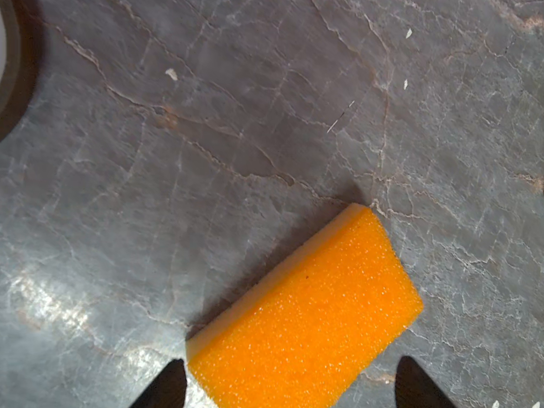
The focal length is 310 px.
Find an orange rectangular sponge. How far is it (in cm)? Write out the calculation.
Location: (276, 358)
Endpoints: (266, 276), (353, 380)
Size in the image = √((353 − 266)² + (380 − 276)²) = 136 px
True size ≈ 7.2 cm
Depth = focal length × true size / size in the image = 310 × 7.2 / 136 = 16.4 cm
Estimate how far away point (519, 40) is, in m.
0.227
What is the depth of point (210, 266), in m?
0.160
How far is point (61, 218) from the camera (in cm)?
13.8
